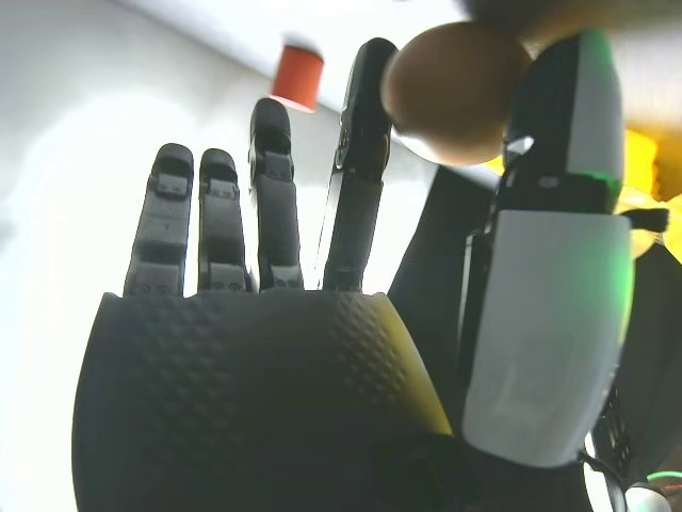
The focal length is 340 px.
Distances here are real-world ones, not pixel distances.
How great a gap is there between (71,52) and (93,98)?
0.03 m

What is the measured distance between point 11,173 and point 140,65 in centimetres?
13.6

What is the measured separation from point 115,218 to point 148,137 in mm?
82

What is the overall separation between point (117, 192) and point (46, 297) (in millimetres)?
113

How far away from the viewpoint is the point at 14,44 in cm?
23.1

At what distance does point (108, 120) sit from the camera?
0.928 feet

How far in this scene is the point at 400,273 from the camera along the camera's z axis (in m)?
0.69

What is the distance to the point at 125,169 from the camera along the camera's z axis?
30.3 cm

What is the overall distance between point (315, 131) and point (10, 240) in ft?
1.07

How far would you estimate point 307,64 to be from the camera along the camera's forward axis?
0.22m

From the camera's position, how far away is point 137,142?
303 mm

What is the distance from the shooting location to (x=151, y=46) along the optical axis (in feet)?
0.93

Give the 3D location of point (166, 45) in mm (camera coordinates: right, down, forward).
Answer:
(-157, -195, 288)

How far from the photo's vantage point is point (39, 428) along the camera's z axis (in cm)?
31.4

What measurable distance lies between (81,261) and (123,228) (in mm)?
46

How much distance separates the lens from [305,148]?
16.92 inches

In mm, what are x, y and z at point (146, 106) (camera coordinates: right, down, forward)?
(-180, -145, 298)

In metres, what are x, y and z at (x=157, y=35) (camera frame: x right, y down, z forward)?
(-0.162, -0.199, 0.282)
